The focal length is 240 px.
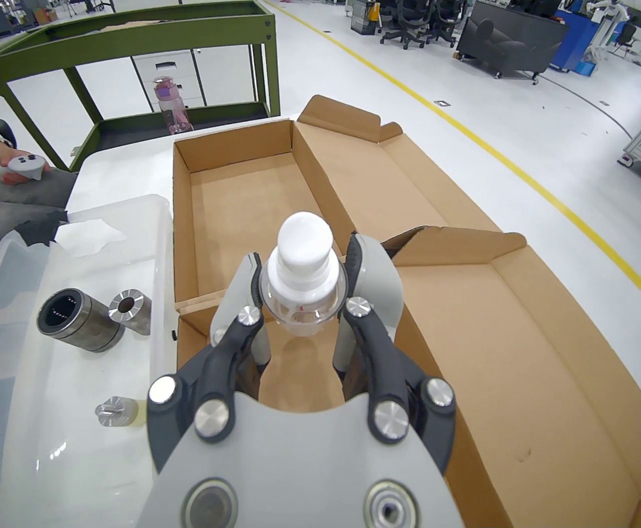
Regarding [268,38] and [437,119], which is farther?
[437,119]

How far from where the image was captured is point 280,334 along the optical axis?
28.3 centimetres

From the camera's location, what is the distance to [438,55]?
2898 mm

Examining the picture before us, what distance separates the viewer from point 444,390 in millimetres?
69

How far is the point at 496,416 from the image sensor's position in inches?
7.42

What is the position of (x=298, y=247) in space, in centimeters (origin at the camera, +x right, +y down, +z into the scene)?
(-0.5, -0.3, 8.1)

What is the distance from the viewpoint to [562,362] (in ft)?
0.870

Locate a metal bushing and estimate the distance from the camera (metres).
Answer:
(130, 310), 0.251 metres

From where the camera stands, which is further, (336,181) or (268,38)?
(268,38)

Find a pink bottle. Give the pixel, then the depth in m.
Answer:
(171, 106), 0.721 m

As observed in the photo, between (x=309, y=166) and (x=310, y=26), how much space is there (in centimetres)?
464.4

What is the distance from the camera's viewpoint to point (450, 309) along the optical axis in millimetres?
250

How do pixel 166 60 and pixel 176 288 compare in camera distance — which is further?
pixel 166 60

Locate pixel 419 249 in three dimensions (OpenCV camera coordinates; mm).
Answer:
(115, -6, 258)

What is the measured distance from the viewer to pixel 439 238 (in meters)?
0.258

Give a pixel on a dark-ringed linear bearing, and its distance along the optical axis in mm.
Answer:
(80,320), 231 mm

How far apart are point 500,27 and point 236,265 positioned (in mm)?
3719

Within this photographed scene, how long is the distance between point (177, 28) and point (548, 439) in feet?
2.904

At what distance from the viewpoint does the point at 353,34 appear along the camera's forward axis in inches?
131.78

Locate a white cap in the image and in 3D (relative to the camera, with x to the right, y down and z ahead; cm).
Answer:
(303, 281), at (-0.4, 1.0, 8.8)

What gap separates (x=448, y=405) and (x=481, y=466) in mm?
175
